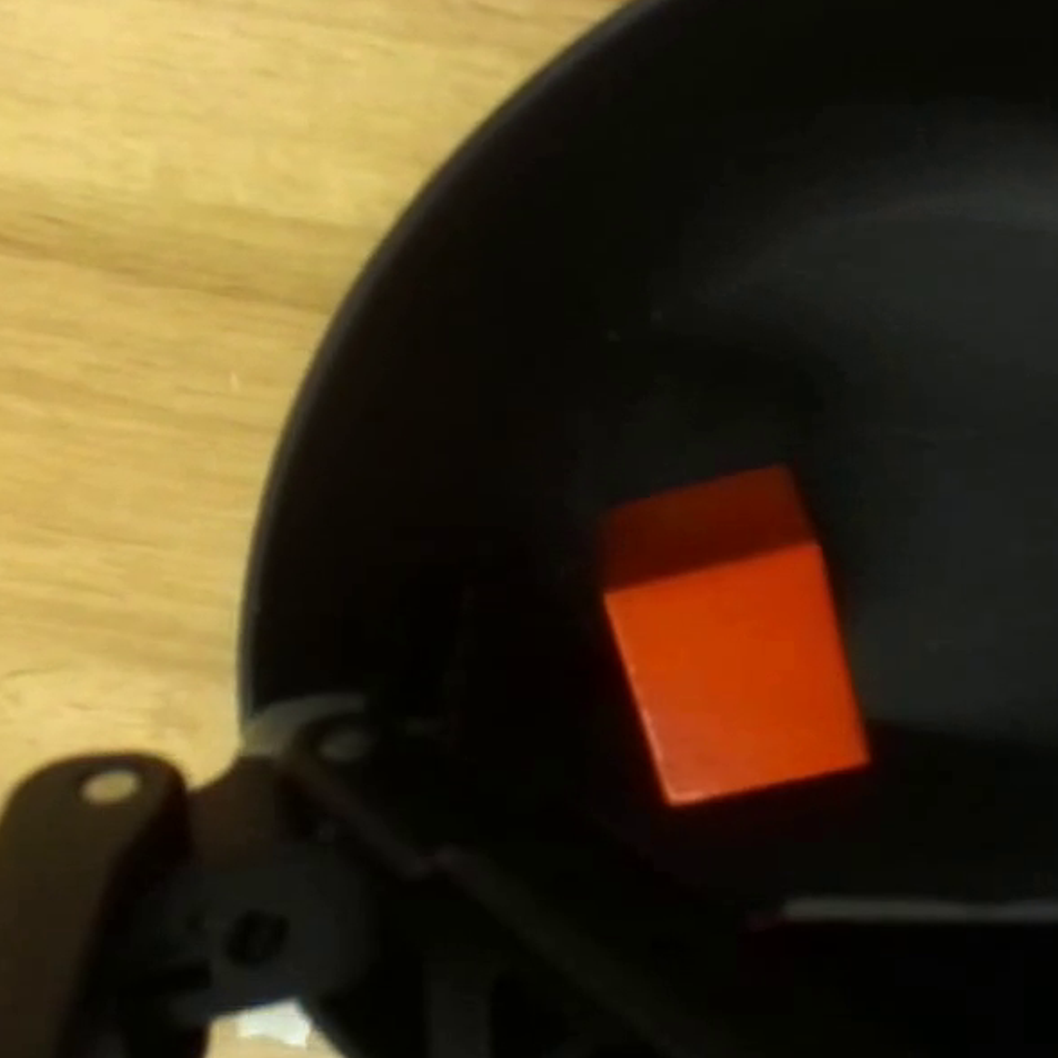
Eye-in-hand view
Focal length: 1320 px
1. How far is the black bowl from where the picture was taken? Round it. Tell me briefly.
It's 0.19 m away.
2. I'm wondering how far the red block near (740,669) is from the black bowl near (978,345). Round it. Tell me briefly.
approx 0.06 m
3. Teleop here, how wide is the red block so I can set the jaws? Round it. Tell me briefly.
That'd be about 0.03 m.
